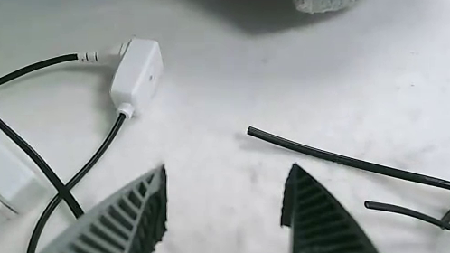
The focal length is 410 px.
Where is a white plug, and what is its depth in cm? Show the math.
Pixel: (139, 72)
Edges: (123, 112), (151, 41)
Apparent size = sqrt((151 - 123)^2 + (112 - 41)^2) = 76 px
Actual size ≈ 4.9 cm
Depth = focal length * actual size / apparent size = 410 * 4.9 / 76 = 26.4 cm
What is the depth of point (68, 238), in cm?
9.5
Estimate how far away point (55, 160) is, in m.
0.25
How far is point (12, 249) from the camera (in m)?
0.23
